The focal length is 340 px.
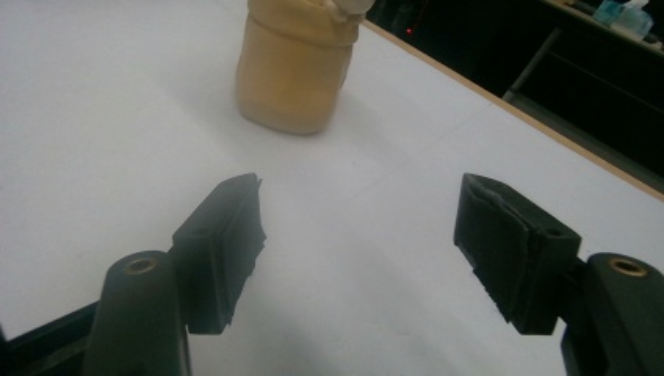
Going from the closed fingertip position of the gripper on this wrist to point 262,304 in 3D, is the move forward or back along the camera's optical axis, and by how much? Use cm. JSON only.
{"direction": "forward", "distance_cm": 2.1}

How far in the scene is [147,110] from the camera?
0.197m

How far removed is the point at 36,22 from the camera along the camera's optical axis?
0.743 feet

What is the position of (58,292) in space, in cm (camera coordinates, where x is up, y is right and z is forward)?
(-3.6, -9.3, 11.5)

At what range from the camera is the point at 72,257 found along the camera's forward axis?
0.407 feet

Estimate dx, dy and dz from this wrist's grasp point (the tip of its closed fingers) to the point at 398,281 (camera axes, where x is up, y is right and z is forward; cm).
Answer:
(-3.8, 2.3, 5.0)

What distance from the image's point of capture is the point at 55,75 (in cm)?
19.3

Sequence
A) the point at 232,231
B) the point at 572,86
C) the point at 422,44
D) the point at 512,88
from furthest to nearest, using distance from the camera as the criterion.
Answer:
the point at 422,44 → the point at 512,88 → the point at 572,86 → the point at 232,231

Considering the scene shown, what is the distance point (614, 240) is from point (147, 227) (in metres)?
0.308

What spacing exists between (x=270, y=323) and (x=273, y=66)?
13.7 centimetres

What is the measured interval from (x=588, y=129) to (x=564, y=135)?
3.25 inches

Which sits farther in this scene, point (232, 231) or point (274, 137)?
point (274, 137)

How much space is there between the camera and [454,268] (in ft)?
0.589

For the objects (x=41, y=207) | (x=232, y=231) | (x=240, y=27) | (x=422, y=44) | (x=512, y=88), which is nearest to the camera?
(x=232, y=231)

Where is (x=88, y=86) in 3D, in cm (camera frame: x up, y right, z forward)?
(5.8, -14.1, 19.6)

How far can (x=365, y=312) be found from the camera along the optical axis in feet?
0.475

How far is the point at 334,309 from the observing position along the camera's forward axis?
14.1 centimetres

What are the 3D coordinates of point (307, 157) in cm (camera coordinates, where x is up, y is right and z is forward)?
(1.9, -1.5, 21.1)

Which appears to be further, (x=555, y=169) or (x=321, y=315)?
(x=555, y=169)

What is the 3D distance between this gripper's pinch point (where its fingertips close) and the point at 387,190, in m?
0.101

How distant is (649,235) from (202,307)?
34.7cm

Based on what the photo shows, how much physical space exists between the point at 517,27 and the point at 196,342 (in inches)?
66.00

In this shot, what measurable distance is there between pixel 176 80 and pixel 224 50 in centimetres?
6.9

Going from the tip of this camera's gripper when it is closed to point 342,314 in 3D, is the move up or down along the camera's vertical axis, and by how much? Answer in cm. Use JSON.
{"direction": "down", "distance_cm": 4.6}

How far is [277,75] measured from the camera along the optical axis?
19.5cm

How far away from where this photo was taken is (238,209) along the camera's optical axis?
0.265 ft

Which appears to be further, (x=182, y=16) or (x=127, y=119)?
(x=182, y=16)
